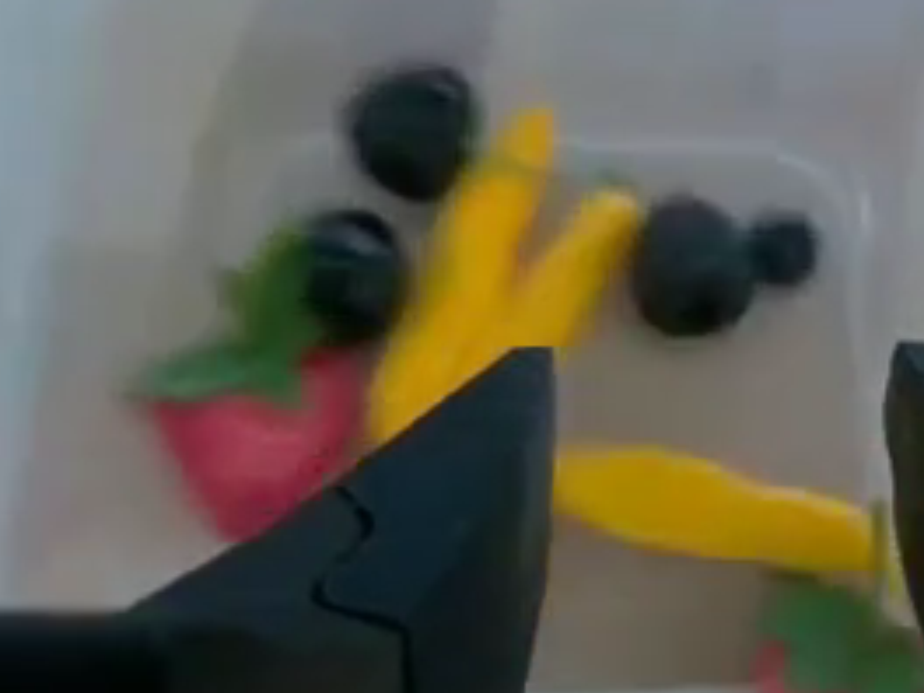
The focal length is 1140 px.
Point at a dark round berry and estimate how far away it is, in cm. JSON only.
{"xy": [411, 117], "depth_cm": 19.1}
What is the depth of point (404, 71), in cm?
19.6
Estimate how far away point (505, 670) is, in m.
0.083
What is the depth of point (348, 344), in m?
0.178
